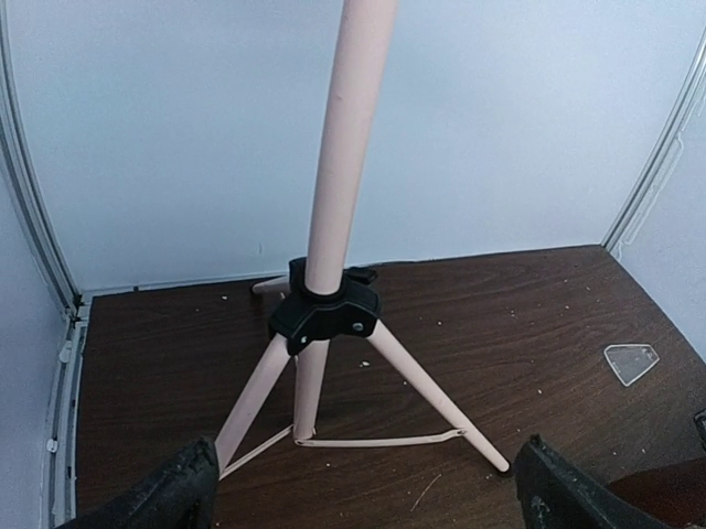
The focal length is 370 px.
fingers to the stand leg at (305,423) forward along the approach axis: 14.9 cm
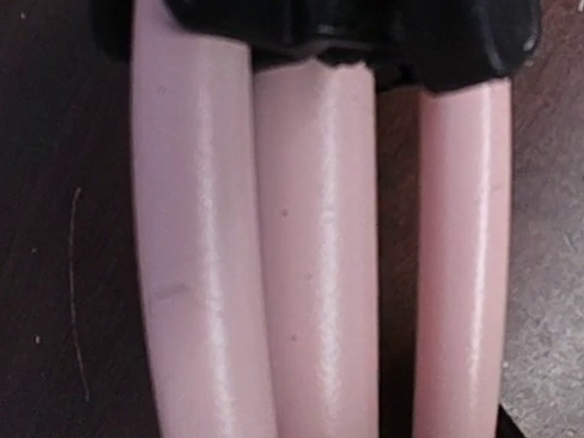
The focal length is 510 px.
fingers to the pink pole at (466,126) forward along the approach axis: 0.6 cm
